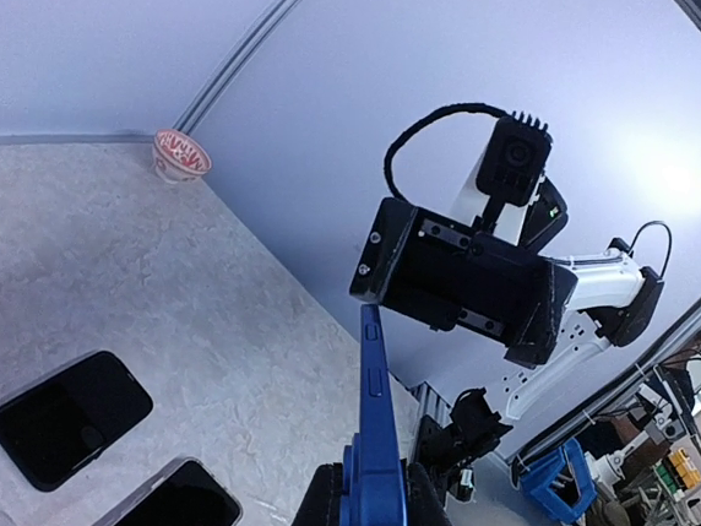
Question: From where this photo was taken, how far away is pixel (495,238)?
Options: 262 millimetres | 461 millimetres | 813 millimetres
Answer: 262 millimetres

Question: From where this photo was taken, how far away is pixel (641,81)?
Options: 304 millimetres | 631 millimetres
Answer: 631 millimetres

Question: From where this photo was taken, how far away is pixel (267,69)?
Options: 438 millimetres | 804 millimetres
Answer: 804 millimetres

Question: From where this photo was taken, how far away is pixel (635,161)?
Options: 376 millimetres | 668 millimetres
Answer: 668 millimetres

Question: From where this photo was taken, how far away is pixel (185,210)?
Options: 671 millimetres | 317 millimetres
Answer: 671 millimetres

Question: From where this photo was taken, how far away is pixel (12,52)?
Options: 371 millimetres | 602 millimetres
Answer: 371 millimetres

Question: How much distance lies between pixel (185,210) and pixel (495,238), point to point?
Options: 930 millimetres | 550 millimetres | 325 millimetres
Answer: 550 millimetres

